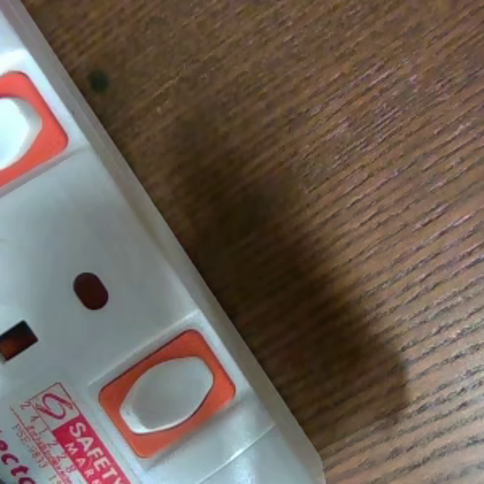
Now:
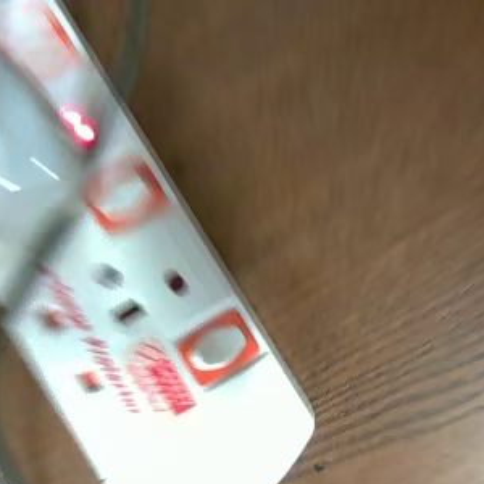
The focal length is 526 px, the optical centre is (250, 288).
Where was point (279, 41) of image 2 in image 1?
out of view
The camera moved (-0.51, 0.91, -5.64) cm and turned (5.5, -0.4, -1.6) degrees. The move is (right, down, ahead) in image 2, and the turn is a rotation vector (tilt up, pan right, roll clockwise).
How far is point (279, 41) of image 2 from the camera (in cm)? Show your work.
In image 1: out of view, so can't triangulate
Depth ≈ 15.1 cm
